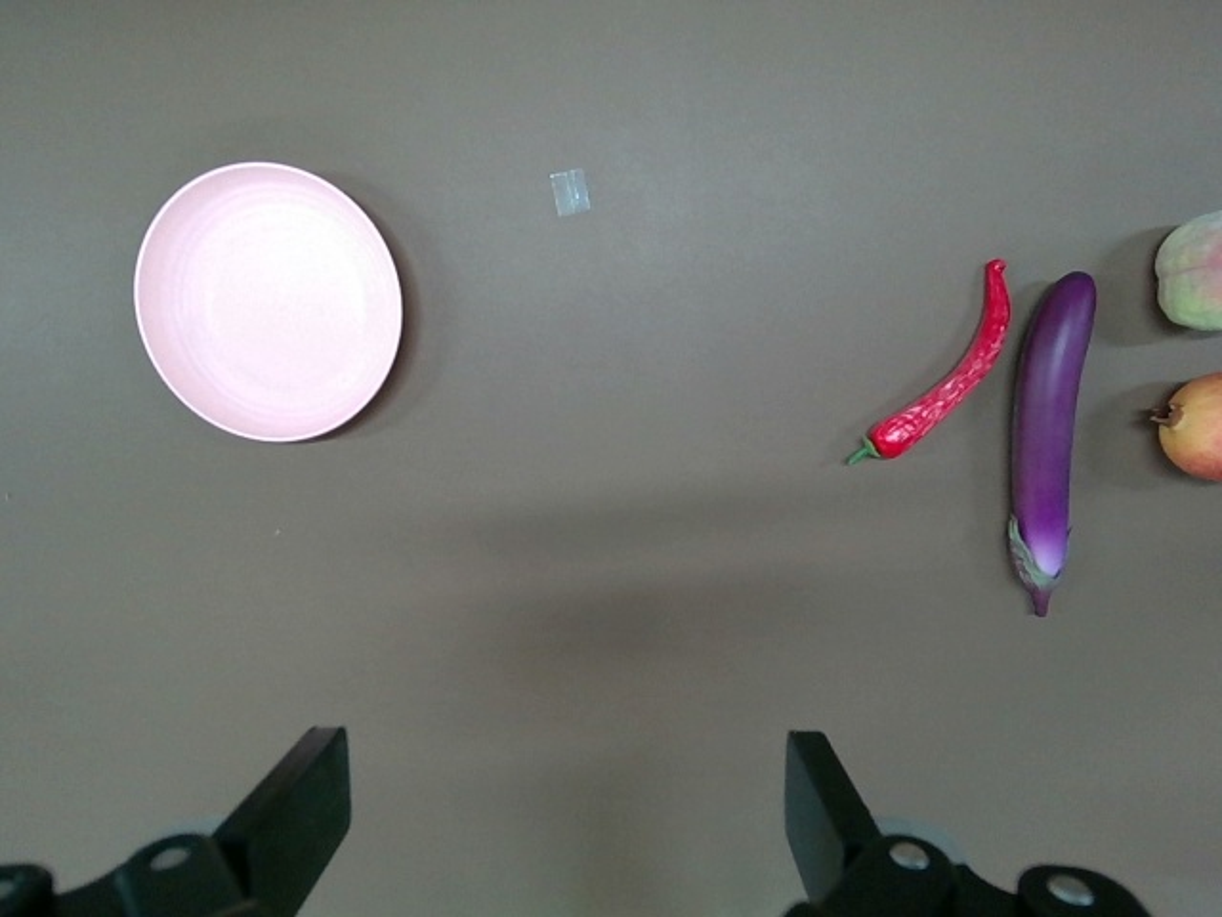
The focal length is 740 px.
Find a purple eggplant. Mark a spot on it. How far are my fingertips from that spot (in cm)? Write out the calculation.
Where the fingertips would meet: pixel (570, 746), depth ≈ 16.4 cm
Purple eggplant: pixel (1051, 430), depth ≈ 51.0 cm
Ahead = object depth - fingertip depth = 51.0 - 16.4 = 34.6 cm
Right of the fingertips ≈ 31.2 cm
Down from the fingertips ≈ -8.7 cm
Straight-line distance = √(ahead² + right² + down²) = √(34.6² + 31.2² + (-8.7)²) = 47.4 cm
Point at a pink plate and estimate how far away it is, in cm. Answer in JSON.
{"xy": [268, 300], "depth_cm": 55.2}
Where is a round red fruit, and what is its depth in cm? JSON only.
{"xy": [1192, 426], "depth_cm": 49.9}
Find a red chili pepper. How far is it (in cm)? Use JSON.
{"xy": [953, 390], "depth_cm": 52.3}
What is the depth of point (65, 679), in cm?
62.2
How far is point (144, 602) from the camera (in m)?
0.61
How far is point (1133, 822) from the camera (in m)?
0.59
